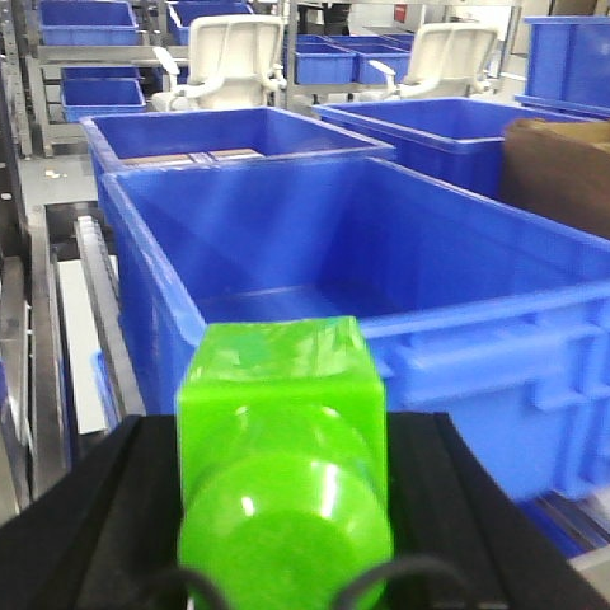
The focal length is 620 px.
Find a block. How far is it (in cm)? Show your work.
Location: (280, 383)
Opposite edges: (180, 471), (387, 460)
Span in the image = √((387 - 180)² + (471 - 460)²) = 207 px
Actual span ≈ 3.2 cm
Depth = focal length × actual span / span in the image = 620 × 3.2 / 207 = 9.6 cm
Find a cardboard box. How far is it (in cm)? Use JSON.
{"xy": [596, 191], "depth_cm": 65.7}
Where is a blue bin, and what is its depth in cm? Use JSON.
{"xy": [520, 336], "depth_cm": 35.3}
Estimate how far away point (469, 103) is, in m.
1.289
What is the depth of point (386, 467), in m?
0.099
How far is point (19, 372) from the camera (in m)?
0.590
